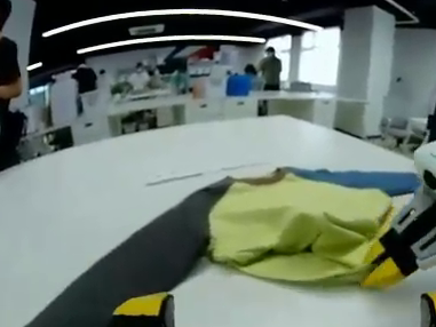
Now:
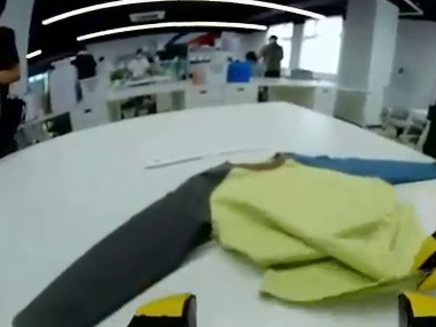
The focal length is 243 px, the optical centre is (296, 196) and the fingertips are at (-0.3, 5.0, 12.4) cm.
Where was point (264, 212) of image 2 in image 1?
[265, 225]
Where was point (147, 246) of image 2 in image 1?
[150, 260]
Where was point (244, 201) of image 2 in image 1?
[244, 216]
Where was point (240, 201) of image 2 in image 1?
[241, 216]
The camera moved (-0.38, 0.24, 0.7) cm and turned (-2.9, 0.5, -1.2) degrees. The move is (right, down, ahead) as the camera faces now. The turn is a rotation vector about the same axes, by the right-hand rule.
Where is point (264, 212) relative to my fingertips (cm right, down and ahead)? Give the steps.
Same point in image 1: (265, 225)
Lens distortion: small
Without the rotation = (265, 225) rotated by (2.9, -0.5, 1.2) degrees = (263, 212)
Disparity in x = 263 - 264 = -1 px, too small to triangulate
Depth by eye: about 32.7 cm
Right of the camera = (x - centre x) * depth / focal length = (264 - 296) * 32.7 / 243 = -4.3 cm
Down from the camera = (y - centre y) * depth / focal length = (212 - 196) * 32.7 / 243 = 2.2 cm
From the fingertips = (right, down, depth) - fingertips = (-4.3, 2.2, 32.7) - (-0.3, 5.0, 12.4) = (-4.0, -2.8, 20.3) cm
Between the fingers? no
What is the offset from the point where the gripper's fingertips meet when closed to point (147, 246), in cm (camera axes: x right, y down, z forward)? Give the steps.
Same point in image 1: (150, 260)
Lens distortion: too large to triangulate
Depth by eye: about 25.3 cm
Right of the camera: about -18.3 cm
Down from the camera: about 6.1 cm
From the fingertips = (right, down, depth) - fingertips = (-18.3, 6.1, 25.3) - (-0.3, 5.0, 12.4) = (-18.0, 1.1, 12.9) cm
Between the fingers? no
